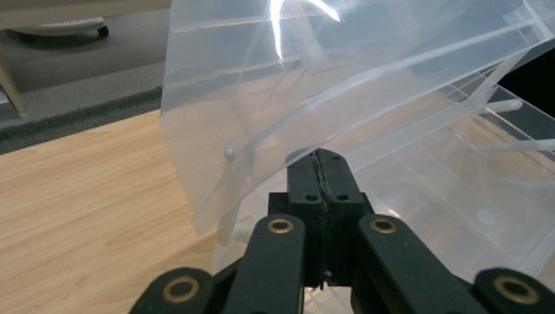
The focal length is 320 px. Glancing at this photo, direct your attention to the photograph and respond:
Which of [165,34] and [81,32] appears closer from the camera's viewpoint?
[81,32]

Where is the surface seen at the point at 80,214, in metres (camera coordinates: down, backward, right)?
(0.063, -0.343, -0.215)

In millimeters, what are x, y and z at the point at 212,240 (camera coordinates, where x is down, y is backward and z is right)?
(92, -344, -71)

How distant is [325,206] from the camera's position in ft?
0.28

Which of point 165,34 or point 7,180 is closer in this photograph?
point 7,180

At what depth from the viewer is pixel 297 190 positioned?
8.9cm

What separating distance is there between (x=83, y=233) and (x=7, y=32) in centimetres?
182.0

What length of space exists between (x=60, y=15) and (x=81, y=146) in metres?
0.99

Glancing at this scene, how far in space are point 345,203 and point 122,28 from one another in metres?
2.03

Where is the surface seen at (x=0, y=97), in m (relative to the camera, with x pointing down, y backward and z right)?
(-0.216, -1.148, -1.006)

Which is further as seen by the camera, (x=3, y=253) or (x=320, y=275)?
(x=3, y=253)

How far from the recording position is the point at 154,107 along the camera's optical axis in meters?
1.36

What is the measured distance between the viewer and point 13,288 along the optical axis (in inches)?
11.25

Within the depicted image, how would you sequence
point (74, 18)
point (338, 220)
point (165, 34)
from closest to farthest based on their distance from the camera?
1. point (338, 220)
2. point (74, 18)
3. point (165, 34)

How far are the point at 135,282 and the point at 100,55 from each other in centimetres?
157.6

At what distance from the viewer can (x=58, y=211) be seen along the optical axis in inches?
13.47

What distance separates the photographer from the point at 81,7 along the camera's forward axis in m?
1.14

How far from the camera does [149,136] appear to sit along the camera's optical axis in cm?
43.8

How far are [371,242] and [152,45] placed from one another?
1.86 meters

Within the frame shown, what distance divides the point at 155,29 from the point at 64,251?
176.7cm

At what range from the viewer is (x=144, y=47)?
5.449 ft

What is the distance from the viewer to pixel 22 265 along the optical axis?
300 mm

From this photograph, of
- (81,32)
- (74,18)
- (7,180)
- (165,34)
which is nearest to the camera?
(7,180)
